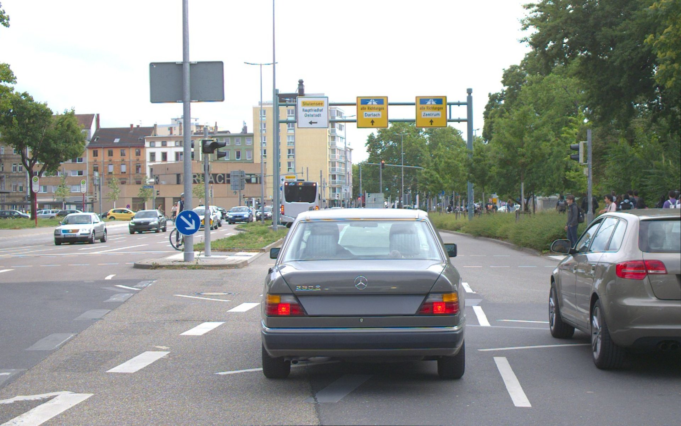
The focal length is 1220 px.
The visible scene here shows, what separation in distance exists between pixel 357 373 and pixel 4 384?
299 centimetres

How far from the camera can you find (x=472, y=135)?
7405cm

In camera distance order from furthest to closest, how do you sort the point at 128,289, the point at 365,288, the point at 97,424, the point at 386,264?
the point at 128,289
the point at 386,264
the point at 365,288
the point at 97,424

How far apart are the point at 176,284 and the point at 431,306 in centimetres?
1256

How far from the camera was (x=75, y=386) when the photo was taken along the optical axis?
32.5ft

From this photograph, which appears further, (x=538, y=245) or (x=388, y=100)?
(x=388, y=100)

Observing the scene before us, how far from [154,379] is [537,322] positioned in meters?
6.40

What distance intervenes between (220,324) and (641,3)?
42.9 m

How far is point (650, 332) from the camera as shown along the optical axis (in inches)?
388

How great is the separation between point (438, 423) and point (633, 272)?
250 centimetres

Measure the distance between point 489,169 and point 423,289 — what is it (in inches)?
2014

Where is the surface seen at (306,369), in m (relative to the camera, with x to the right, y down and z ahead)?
(-0.28, 1.44, 10.92)

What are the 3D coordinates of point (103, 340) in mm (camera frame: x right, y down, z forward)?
(-2495, 1395, 12919)

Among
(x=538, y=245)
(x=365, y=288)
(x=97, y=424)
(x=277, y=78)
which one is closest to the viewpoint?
(x=97, y=424)

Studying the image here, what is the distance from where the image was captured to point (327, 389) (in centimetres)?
982

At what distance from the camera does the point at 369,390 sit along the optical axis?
31.5 ft

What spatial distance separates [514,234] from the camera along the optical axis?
47.0 meters

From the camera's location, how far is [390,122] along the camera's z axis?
66.8 m

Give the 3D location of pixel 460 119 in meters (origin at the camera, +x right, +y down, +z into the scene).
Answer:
(6.74, -4.87, 66.82)

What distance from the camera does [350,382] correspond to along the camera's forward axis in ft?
33.4

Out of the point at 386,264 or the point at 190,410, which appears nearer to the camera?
the point at 190,410

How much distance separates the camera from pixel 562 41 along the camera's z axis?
185ft

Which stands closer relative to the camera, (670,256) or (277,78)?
(670,256)
